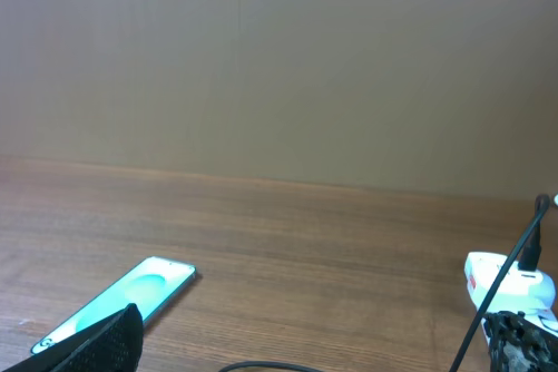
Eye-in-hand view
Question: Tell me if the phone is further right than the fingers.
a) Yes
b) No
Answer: b)

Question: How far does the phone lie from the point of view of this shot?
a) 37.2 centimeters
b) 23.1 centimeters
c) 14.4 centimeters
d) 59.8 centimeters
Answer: a)

